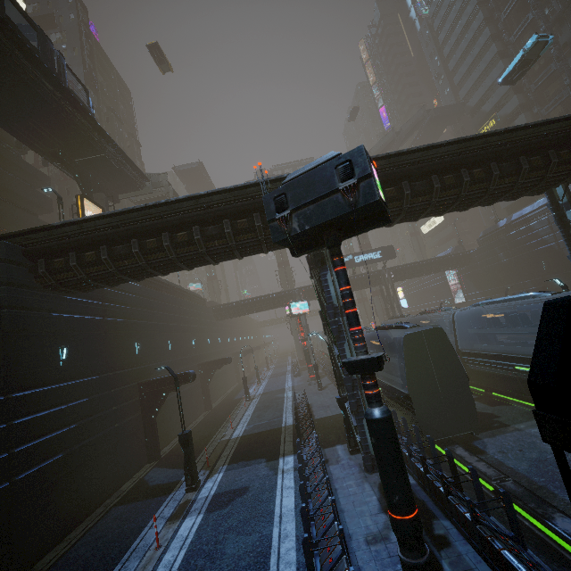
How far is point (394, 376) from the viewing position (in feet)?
49.0

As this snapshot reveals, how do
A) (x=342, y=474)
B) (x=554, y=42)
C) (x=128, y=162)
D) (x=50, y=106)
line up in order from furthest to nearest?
1. (x=554, y=42)
2. (x=128, y=162)
3. (x=50, y=106)
4. (x=342, y=474)

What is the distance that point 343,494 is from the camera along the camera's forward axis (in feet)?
33.1

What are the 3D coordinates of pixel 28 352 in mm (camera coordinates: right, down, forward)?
(-10472, 2750, 11656)

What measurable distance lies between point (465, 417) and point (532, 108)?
158ft

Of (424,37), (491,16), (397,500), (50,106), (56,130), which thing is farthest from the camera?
(424,37)

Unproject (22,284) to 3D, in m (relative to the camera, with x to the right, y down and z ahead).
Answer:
(-10.88, -0.06, 11.82)

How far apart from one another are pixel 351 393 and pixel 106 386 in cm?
1307

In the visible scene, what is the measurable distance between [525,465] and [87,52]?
64.5 m

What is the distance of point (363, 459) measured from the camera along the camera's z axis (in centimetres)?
1112

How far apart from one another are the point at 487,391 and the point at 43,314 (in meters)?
26.3

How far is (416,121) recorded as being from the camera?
169 feet

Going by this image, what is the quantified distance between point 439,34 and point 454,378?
239ft

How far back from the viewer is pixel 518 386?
1548 centimetres

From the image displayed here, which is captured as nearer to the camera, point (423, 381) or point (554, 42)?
point (423, 381)

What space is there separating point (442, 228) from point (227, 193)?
7122 cm

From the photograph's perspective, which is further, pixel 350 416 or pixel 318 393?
pixel 318 393

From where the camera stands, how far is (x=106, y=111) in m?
45.4

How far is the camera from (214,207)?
12.9 m

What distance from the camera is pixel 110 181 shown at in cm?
2667

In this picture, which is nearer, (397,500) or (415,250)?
(397,500)

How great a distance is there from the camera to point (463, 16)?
152 ft

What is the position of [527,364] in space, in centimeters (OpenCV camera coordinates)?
(1223, 399, 1441)
